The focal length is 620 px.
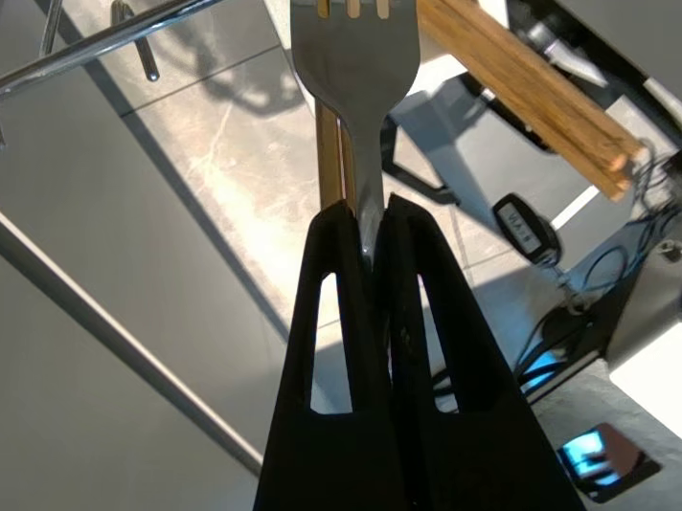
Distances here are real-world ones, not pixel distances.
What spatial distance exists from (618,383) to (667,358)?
0.031 meters

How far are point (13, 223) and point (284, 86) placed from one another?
1.718 ft

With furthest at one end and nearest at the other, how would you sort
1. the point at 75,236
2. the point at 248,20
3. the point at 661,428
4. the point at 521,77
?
the point at 248,20
the point at 75,236
the point at 661,428
the point at 521,77

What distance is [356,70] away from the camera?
0.412 ft

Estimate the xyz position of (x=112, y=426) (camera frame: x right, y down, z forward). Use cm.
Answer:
(-17.7, 13.2, 47.4)

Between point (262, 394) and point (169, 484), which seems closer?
point (169, 484)

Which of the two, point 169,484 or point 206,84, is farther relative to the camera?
point 206,84

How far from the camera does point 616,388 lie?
37.0 centimetres

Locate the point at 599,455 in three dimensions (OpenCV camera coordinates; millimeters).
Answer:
(166, 130, 404)

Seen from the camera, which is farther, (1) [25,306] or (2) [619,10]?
(1) [25,306]

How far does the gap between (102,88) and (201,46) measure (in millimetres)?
142

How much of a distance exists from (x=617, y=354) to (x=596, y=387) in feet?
0.085

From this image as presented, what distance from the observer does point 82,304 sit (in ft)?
1.630

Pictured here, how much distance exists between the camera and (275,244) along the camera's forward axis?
106.7cm

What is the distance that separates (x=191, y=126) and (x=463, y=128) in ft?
1.345

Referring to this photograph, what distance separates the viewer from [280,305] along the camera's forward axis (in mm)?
1168

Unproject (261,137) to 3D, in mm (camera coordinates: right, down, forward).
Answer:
(-120, -178, 933)

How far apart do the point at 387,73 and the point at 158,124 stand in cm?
81.0

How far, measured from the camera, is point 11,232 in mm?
441

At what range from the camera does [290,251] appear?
3.583 feet

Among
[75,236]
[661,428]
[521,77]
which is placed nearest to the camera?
[521,77]

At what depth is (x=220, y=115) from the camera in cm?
89.4

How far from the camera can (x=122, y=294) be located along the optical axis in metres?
0.578
